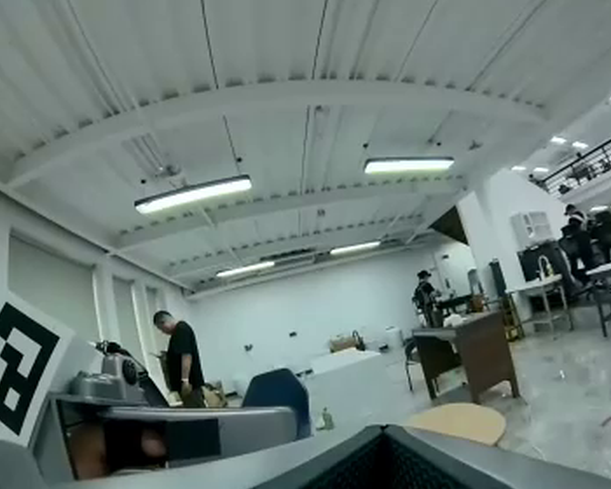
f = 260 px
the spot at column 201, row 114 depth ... 197 cm
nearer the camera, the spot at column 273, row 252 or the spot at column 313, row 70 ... the spot at column 313, row 70
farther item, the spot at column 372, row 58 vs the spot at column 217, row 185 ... the spot at column 217, row 185
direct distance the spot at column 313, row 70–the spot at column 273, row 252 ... 368 cm
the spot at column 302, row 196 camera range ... 387 cm
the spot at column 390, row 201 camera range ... 458 cm
